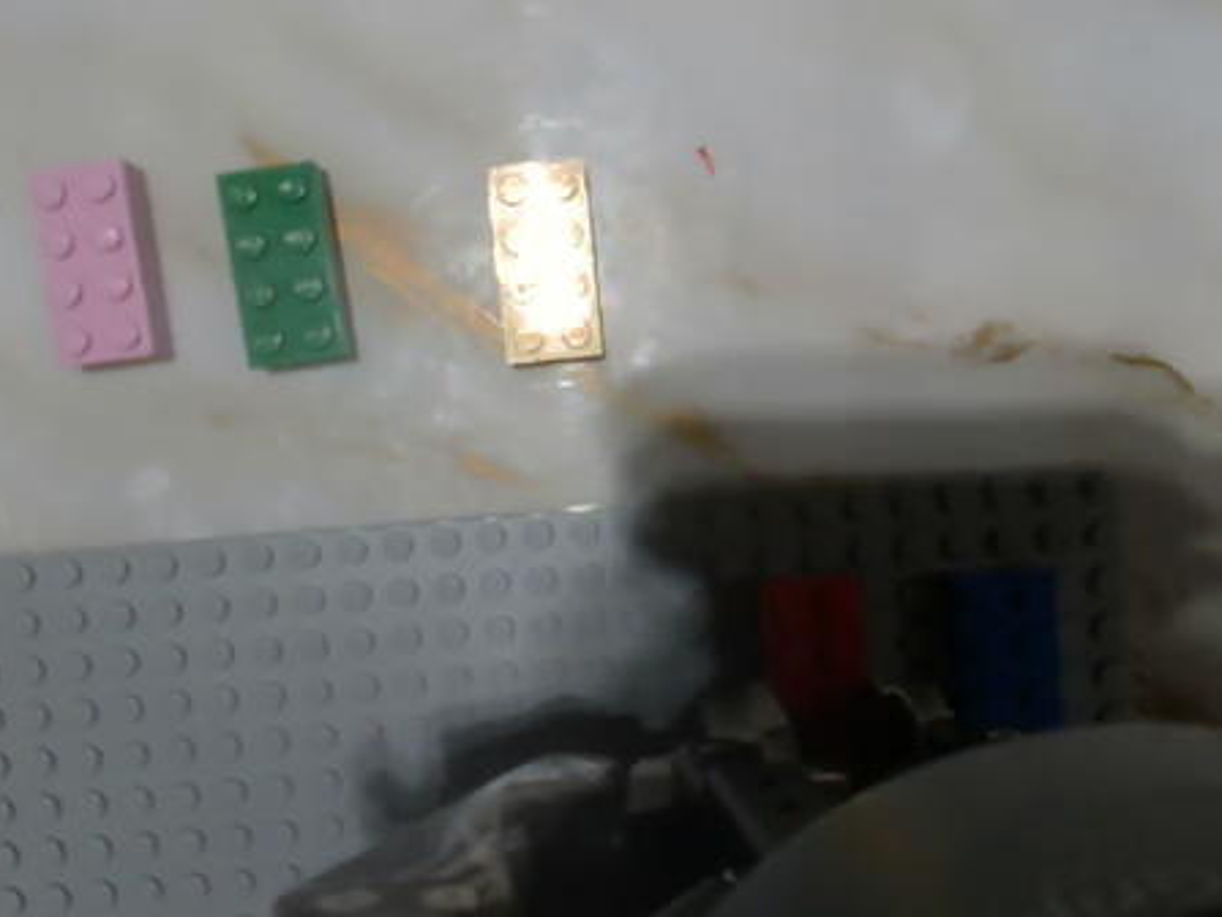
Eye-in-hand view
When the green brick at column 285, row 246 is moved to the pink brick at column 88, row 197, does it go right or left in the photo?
left
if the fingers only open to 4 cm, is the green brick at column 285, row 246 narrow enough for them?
yes
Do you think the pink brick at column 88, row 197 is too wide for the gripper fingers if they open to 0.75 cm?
yes
